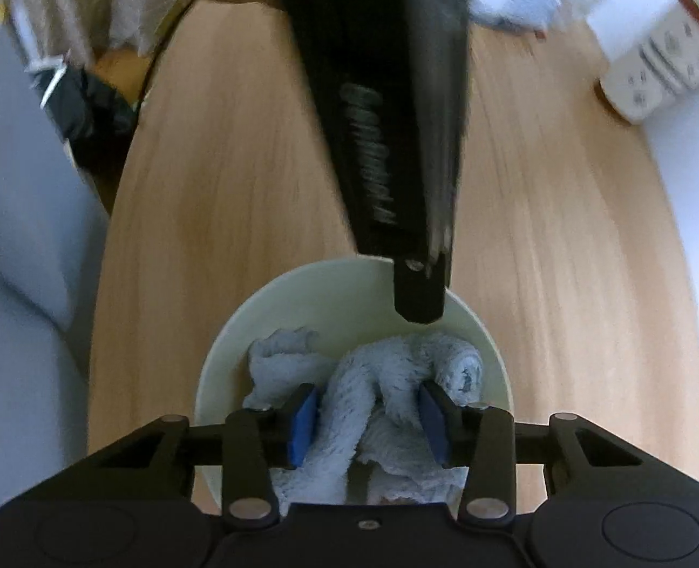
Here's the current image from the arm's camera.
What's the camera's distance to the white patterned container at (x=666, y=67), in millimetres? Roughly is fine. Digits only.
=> 259
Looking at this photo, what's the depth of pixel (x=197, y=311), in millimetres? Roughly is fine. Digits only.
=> 193
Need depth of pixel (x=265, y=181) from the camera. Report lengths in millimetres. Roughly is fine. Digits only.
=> 220
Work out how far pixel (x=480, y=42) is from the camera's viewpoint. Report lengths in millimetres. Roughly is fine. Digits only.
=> 313
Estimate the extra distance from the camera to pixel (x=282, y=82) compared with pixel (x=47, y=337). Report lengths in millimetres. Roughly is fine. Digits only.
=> 50
